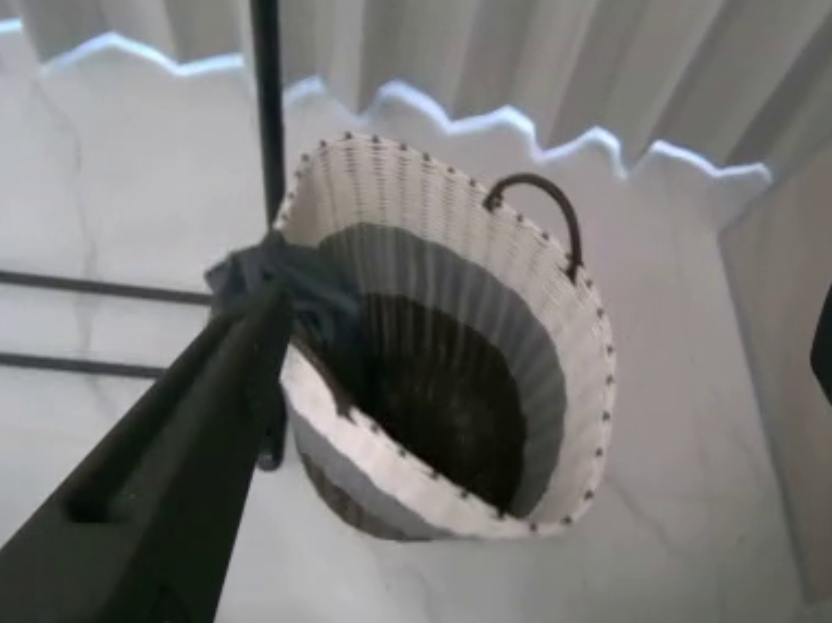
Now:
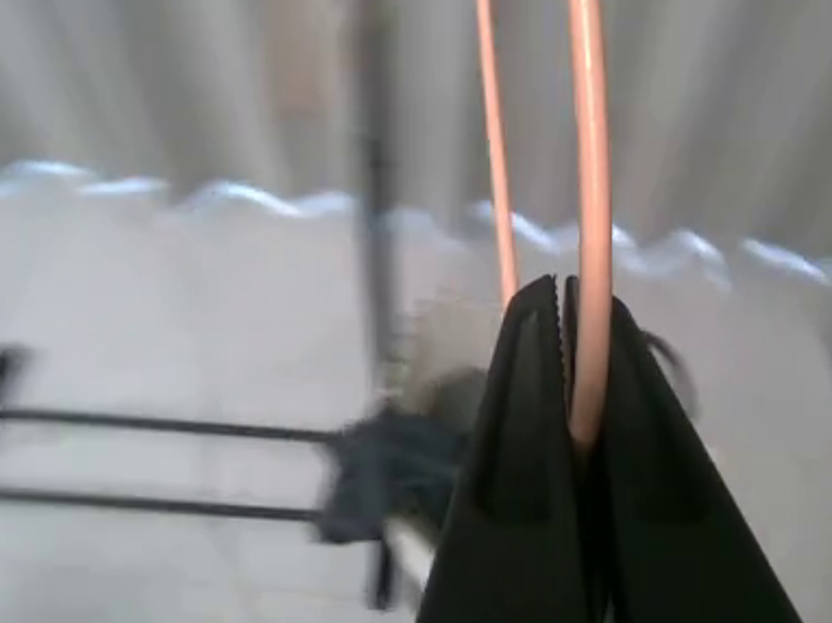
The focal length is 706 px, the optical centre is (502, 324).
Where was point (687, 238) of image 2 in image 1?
[592, 133]
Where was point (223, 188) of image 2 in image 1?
[104, 40]
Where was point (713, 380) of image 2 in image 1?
[608, 270]
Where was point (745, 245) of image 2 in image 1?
[653, 147]
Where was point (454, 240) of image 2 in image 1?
[357, 116]
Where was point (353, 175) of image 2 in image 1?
[251, 35]
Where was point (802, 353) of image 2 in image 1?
[693, 251]
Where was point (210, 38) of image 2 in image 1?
out of view
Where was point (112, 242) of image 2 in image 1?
out of view
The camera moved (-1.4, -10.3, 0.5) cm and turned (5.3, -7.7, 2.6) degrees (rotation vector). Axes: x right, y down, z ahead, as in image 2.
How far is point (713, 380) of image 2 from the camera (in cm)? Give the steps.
In image 1: (608, 270)
Lens distortion: small
Without the rotation = (608, 270) rotated by (-5.3, 7.7, -2.6) degrees = (706, 328)
Parallax in y = 328 - 380 = -52 px
Pixels from centre = 328 - 324 = 4 px
Depth = (focal length * move down - pixels from centre * move ahead) / parallax = (706 * (-10.3) - 4 * 0.5) / (-52) = (-7271.8 - 2) / (-52) = -7273.8 / (-52) = 139.9 cm
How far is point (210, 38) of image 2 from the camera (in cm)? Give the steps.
In image 1: out of view, so can't triangulate
Estimated depth: about 120.7 cm
